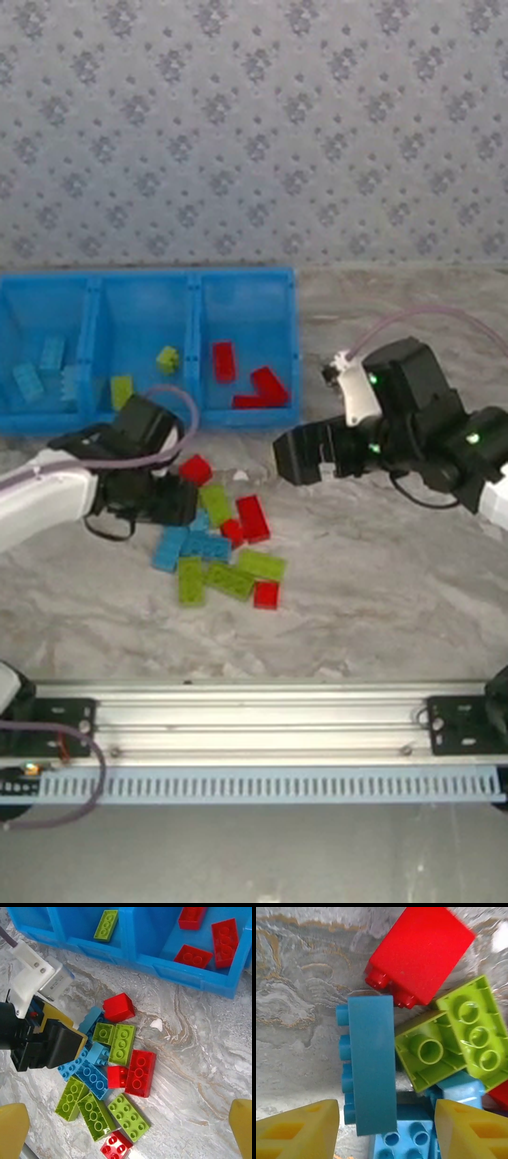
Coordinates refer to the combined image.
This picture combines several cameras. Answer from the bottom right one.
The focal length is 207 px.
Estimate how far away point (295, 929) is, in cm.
10.6
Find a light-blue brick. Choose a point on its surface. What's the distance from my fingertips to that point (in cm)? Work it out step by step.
Where the fingertips would meet: at (386, 1110), depth: about 9.3 cm
Light-blue brick: at (370, 1064), depth: about 9.0 cm
Forward = object depth - fingertip depth = 9.0 - 9.3 = -0.3 cm
Right of the fingertips: about -0.7 cm
Down from the fingertips: about -2.2 cm
Total distance = sqrt(forward^2 + right^2 + down^2) = sqrt((-0.3)^2 + (-0.7)^2 + (-2.2)^2) = 2.3 cm
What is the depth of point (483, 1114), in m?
0.073
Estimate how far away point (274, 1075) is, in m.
0.114
